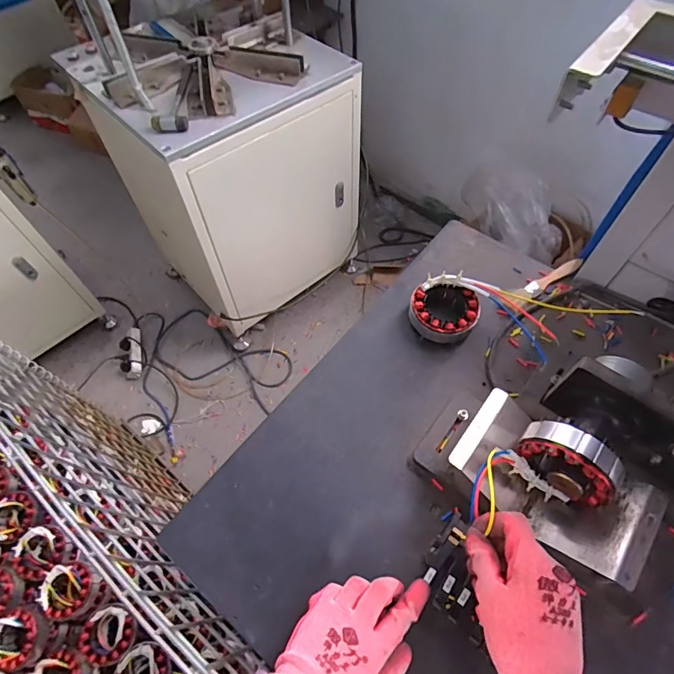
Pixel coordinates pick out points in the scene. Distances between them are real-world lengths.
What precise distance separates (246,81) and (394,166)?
93.1 cm

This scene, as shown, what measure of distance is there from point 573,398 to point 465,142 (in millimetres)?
1474

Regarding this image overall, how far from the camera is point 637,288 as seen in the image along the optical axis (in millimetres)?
555

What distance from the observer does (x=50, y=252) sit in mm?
1224

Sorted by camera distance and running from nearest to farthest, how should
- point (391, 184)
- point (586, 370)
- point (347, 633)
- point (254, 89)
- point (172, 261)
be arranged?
point (347, 633) → point (586, 370) → point (254, 89) → point (172, 261) → point (391, 184)

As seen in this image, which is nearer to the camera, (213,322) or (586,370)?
(586,370)

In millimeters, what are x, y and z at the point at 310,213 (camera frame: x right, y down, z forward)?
(-78, -364, 1251)

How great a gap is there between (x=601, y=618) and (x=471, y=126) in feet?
5.286

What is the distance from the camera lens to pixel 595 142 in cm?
117.5

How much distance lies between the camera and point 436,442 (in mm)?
481

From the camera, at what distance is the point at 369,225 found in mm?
1727

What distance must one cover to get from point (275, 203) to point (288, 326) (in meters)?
0.474

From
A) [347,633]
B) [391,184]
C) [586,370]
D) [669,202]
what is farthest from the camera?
[391,184]

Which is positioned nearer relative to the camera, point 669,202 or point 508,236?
point 669,202

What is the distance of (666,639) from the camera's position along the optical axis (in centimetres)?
39.1

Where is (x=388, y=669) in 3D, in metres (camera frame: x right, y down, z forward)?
(0.044, 0.281, 0.359)

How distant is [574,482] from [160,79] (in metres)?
1.109

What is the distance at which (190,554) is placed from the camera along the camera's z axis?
16.95 inches

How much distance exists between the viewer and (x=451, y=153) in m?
1.679

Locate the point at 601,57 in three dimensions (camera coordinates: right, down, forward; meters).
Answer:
(0.199, -0.211, 0.320)

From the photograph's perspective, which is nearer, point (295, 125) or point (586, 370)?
point (586, 370)

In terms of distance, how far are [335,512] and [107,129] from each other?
3.756 feet

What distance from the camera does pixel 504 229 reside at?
4.085 ft
